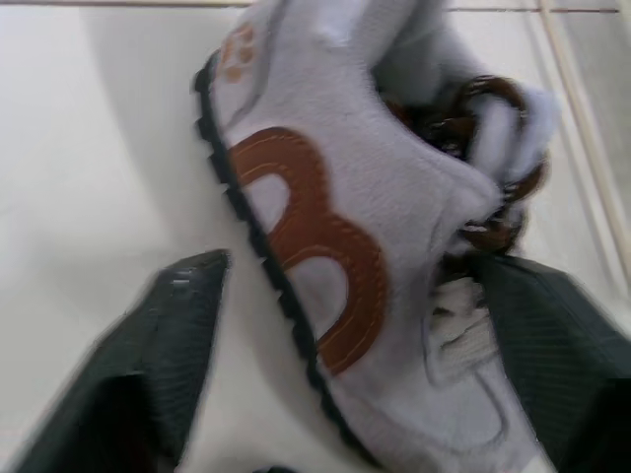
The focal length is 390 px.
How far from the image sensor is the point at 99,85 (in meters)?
0.11

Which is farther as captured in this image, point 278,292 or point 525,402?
point 278,292

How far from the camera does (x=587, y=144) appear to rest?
22.6 centimetres

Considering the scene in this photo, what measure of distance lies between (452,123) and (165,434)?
90mm

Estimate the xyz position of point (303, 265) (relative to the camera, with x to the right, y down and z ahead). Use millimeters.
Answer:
(-3, 8, 95)

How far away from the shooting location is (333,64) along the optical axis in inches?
3.26

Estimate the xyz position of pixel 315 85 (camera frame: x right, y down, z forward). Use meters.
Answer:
(0.000, -0.033, 0.085)

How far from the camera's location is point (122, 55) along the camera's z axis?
4.37 inches

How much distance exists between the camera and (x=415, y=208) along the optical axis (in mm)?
83

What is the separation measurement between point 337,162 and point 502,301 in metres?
0.05

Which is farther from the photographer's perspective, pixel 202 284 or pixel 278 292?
pixel 278 292

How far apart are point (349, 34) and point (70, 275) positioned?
3.36 inches

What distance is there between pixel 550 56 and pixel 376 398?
227 mm

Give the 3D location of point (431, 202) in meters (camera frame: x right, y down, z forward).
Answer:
(0.024, -0.007, 0.082)

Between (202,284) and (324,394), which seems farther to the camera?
(324,394)

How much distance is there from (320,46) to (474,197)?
4.6cm

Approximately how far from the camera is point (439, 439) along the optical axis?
0.10 meters

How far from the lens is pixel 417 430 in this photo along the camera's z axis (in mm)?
101

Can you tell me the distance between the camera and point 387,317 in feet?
0.30

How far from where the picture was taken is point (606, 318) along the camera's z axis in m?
0.07
